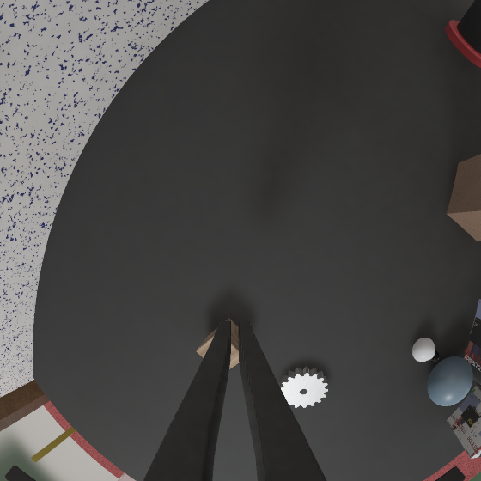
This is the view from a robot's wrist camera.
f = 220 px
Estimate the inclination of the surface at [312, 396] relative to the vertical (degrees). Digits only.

89

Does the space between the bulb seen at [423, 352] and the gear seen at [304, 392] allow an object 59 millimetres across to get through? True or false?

true

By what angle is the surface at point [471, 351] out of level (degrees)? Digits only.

90

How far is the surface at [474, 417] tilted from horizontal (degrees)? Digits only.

90

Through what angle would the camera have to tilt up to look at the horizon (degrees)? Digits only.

77

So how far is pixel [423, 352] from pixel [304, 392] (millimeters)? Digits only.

125

